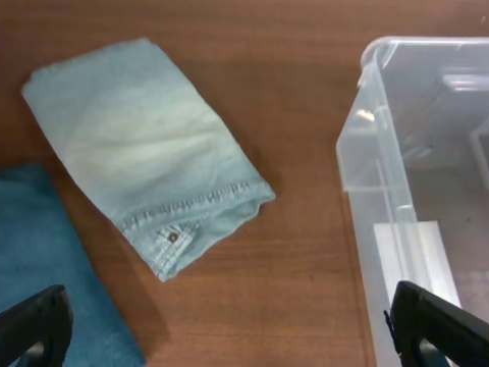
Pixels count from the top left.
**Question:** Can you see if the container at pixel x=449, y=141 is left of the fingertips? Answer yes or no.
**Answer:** No.

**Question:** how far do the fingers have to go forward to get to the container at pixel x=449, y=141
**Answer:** 0.307 m.

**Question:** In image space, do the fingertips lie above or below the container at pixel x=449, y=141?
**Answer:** Below.

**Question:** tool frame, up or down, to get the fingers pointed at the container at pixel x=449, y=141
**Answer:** Down.

